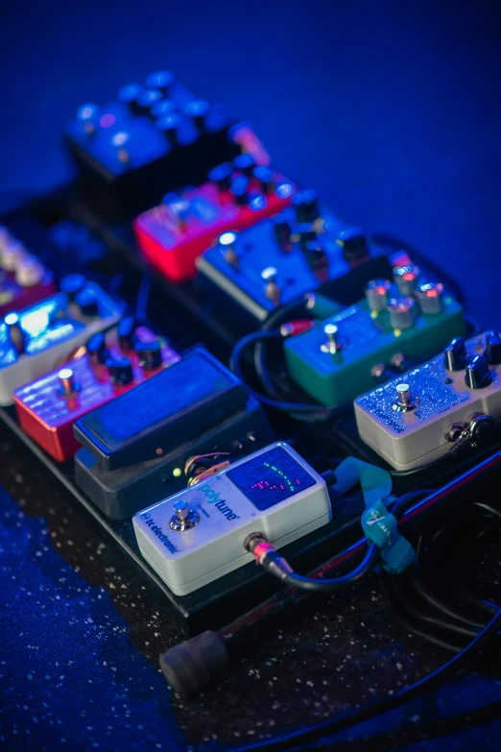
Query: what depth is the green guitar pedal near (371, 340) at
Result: ~104.4 centimeters
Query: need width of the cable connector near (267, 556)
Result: ~1.2 centimeters
